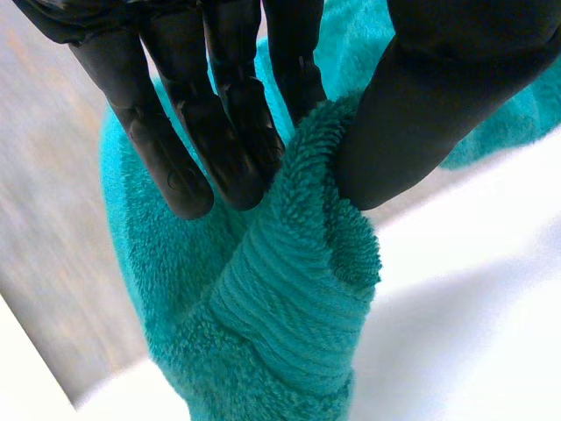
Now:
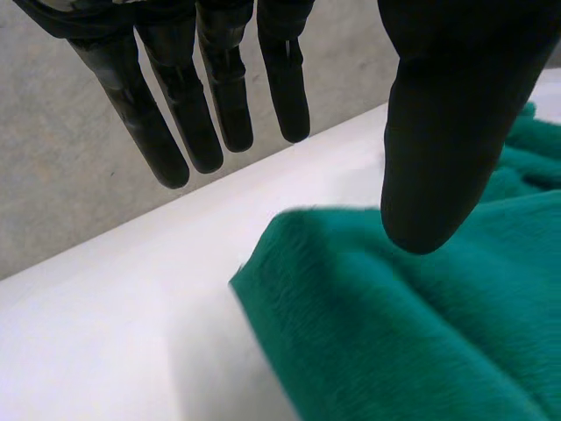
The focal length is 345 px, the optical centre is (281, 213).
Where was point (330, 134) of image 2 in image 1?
[447, 200]
